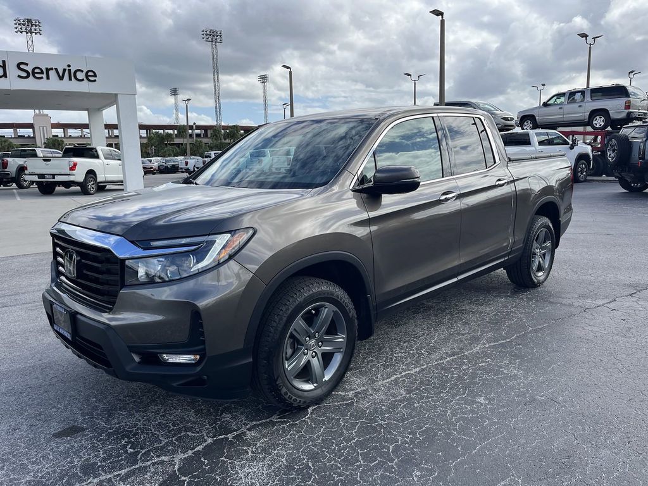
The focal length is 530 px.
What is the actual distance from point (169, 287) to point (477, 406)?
75.8 inches

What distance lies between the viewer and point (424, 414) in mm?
3092

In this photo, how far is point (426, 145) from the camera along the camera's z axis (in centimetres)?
410

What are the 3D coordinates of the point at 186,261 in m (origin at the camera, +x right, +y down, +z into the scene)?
(-0.68, 0.09, 2.63)

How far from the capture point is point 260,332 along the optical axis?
9.29 ft

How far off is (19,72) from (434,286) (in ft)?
63.8

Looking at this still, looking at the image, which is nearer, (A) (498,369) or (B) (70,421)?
(B) (70,421)

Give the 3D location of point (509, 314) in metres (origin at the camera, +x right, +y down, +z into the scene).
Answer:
(1.69, 0.65, 4.84)

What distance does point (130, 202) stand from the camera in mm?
3318

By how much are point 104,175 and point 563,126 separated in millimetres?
19082

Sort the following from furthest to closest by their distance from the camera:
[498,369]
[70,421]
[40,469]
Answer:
[498,369], [70,421], [40,469]

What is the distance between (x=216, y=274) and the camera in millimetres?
2604

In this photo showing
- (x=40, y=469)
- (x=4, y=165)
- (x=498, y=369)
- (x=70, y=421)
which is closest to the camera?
(x=40, y=469)

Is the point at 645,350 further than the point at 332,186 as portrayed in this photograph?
Yes

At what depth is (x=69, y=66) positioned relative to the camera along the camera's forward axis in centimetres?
1892

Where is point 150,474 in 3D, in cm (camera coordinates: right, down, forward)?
(-85, 113, 260)

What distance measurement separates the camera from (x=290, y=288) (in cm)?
296

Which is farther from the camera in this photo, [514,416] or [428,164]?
[428,164]

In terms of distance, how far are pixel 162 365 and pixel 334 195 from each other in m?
1.39

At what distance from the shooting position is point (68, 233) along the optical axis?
308cm

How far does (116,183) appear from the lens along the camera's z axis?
72.7 ft

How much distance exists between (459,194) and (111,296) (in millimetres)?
2638

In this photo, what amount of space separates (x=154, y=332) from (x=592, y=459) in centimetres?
225
